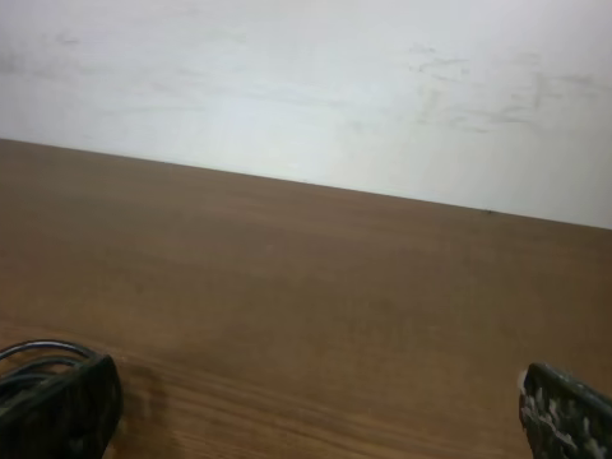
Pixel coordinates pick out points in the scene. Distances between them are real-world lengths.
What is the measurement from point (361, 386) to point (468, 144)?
39.2 centimetres

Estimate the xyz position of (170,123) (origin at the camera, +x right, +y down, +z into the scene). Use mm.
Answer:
(-212, -167, 658)

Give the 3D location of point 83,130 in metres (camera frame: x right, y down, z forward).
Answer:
(-0.370, -0.165, 0.702)

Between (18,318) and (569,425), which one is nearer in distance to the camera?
(569,425)

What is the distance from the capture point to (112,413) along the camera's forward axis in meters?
0.09

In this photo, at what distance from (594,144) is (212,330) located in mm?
526

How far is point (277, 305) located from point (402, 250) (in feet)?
0.58

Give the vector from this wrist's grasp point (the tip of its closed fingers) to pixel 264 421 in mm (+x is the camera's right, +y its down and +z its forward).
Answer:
(-32, 95, 186)

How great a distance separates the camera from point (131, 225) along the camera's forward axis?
0.50 meters

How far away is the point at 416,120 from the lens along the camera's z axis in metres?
0.56

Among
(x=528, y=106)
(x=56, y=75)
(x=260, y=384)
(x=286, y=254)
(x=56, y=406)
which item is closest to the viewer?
(x=56, y=406)

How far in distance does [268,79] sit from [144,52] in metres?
0.19

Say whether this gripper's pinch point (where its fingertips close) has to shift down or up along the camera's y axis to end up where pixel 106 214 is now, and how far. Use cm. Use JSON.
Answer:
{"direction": "up", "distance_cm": 5.3}

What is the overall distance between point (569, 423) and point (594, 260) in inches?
20.09

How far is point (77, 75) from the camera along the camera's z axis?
0.66 meters

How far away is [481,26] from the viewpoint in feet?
1.63

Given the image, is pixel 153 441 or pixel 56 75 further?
pixel 56 75

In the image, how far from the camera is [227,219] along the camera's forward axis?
52.9cm

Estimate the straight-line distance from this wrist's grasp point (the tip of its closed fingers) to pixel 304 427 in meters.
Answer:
0.21

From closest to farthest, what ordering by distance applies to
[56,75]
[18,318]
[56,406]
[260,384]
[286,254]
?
[56,406], [260,384], [18,318], [286,254], [56,75]

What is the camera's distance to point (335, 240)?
0.50m

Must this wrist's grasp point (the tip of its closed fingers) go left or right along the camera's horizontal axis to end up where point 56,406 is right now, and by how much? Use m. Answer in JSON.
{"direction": "left", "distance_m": 0.047}

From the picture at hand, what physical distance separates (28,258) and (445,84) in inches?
20.77

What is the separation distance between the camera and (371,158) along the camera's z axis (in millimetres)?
605

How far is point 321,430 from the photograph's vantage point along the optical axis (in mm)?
277

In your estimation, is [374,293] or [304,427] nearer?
[304,427]

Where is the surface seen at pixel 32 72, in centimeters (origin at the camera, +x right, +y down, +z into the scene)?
(-43.6, -25.2, 67.4)
